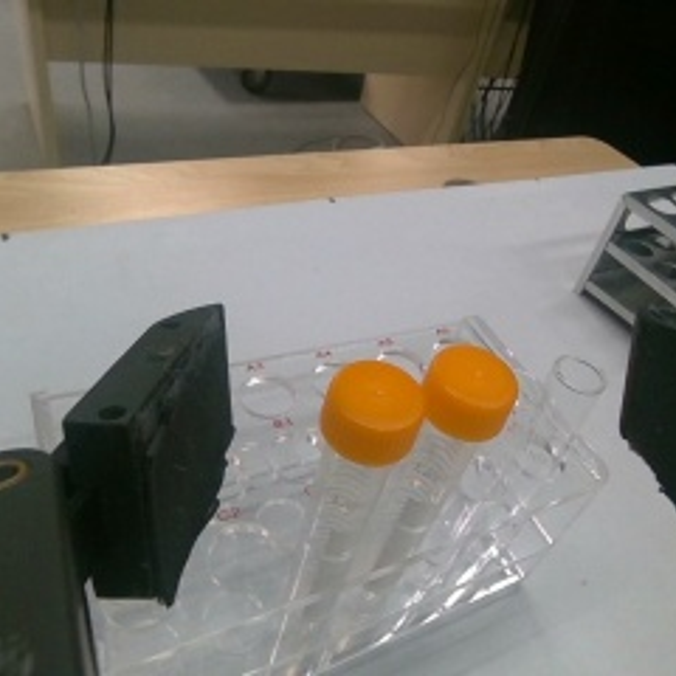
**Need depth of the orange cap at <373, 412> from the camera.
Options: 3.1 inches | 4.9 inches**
4.9 inches

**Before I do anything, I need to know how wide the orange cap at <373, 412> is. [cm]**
2.0 centimetres

